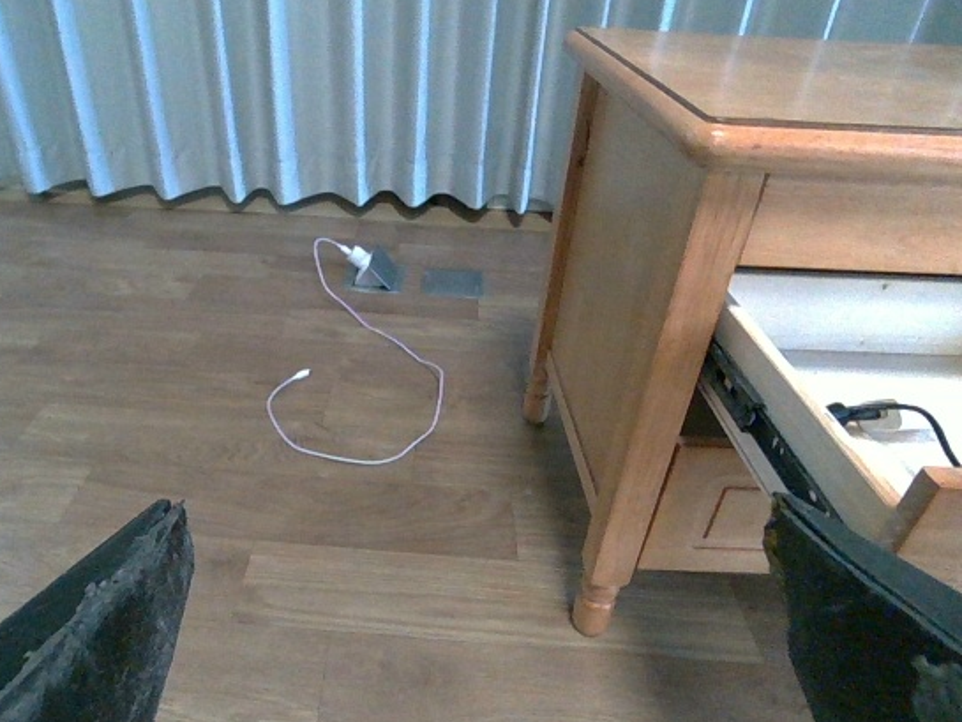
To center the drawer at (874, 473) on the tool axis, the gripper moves 0.227 m to the right and 0.140 m down.
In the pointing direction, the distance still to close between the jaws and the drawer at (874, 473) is 0.199 m.
